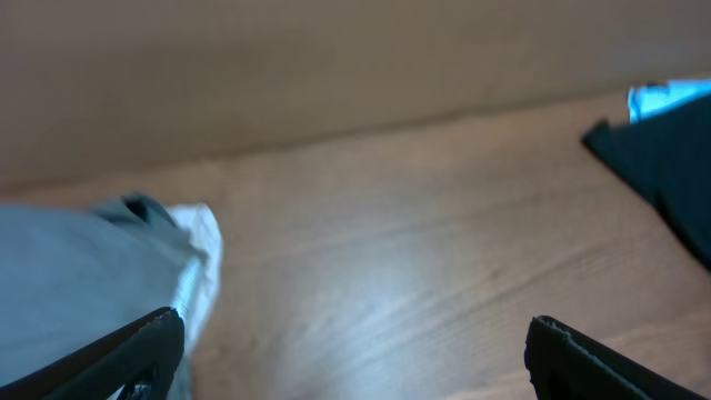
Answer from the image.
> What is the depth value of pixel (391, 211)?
approx. 511 mm
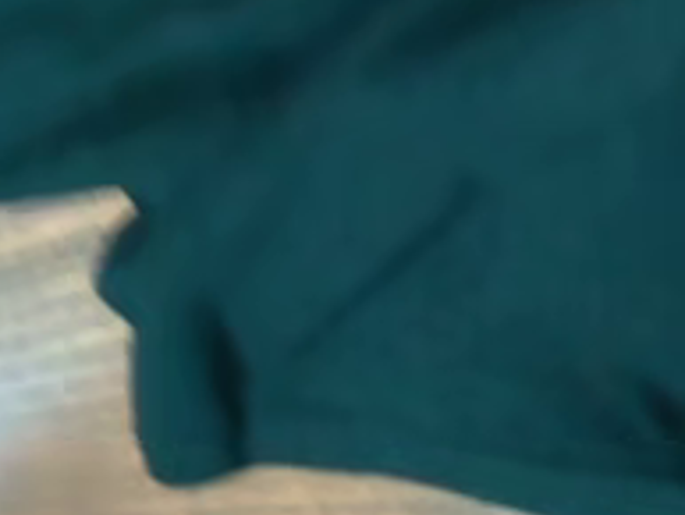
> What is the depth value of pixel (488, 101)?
approx. 238 mm
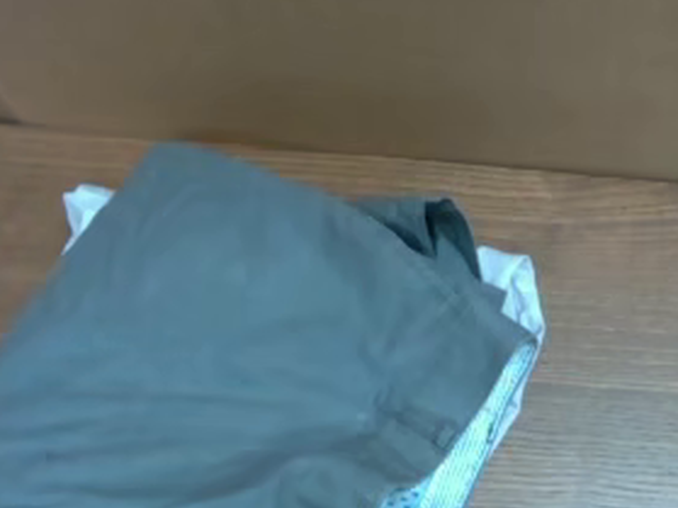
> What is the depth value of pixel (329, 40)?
approx. 487 mm
